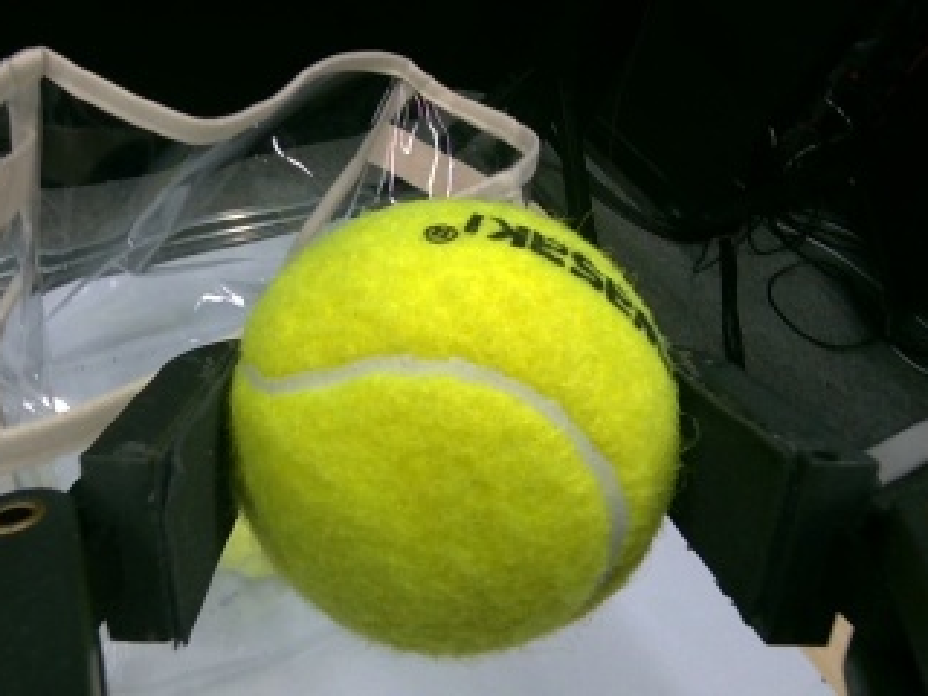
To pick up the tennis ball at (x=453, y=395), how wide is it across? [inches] ~2.3 in
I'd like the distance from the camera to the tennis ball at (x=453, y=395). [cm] ~7.1 cm
